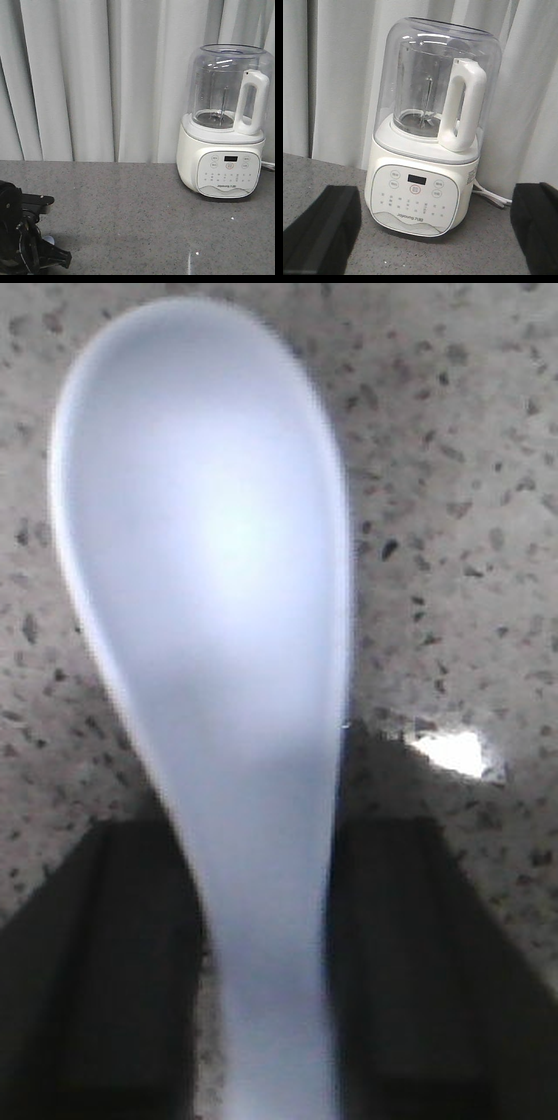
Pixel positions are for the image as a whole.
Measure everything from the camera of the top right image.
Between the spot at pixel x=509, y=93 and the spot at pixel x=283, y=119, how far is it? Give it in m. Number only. 0.521
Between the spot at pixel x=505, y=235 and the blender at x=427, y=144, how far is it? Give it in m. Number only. 0.257
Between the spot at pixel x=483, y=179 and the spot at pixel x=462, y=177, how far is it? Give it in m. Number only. 0.216
